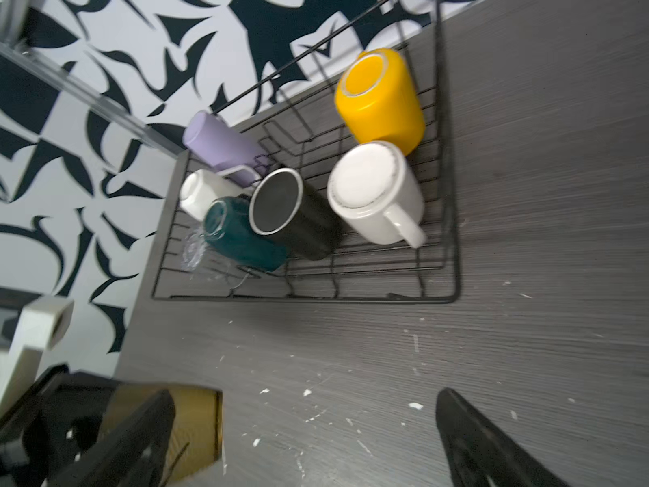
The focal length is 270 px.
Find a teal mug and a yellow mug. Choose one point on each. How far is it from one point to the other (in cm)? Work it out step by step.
Teal mug: pixel (230, 235), depth: about 34.0 cm
Yellow mug: pixel (376, 100), depth: about 28.4 cm
Gap in the image plane: about 21.3 cm
Depth gap = 34.0 - 28.4 = 5.6 cm
Distance = sqrt(gap in the image plane^2 + depth gap^2) = sqrt(21.3^2 + 5.6^2) = 22.0 cm
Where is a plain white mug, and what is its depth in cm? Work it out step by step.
Position in the image: (373, 191)
Edge pixels: (351, 149), (398, 241)
Apparent span = sqrt((398 - 351)^2 + (241 - 149)^2) = 103 px
Physical span: about 10.6 cm
Depth = focal length * physical span / apparent span = 270 * 10.6 / 103 = 27.8 cm
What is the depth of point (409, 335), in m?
0.305
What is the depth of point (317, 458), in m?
0.323
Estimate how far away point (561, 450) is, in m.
0.214
